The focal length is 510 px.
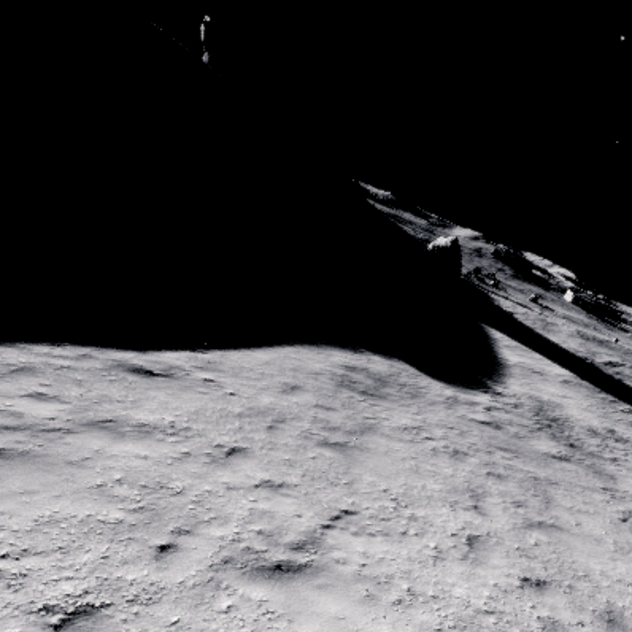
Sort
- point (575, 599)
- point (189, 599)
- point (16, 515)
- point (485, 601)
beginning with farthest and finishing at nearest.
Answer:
point (575, 599) → point (485, 601) → point (16, 515) → point (189, 599)

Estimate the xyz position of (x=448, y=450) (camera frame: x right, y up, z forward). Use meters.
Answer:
(3.11, -3.22, 11.52)

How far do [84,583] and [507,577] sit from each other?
569cm

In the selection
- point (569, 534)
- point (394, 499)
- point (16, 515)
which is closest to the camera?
point (16, 515)

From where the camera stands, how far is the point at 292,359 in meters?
14.7

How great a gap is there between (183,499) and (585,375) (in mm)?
29959

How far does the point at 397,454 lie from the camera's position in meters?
10.2

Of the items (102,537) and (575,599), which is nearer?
(102,537)

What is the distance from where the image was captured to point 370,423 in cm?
1165

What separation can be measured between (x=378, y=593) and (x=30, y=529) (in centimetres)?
413

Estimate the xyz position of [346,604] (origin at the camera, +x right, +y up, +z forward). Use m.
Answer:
(0.37, -3.39, 5.48)

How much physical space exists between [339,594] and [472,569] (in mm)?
2385

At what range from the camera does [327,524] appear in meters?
7.04

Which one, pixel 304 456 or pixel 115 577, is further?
pixel 304 456

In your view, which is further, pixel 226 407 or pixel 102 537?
pixel 226 407

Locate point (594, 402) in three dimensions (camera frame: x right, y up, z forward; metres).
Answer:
(14.15, -4.60, 25.30)

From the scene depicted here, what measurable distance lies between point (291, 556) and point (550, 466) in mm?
9689

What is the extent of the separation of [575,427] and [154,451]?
56.5ft

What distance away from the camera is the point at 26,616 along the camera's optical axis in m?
4.29

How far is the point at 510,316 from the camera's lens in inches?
1615

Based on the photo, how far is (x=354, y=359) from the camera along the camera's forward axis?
56.1 ft

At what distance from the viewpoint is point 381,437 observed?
1096 cm

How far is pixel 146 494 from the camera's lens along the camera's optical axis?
6.57 metres
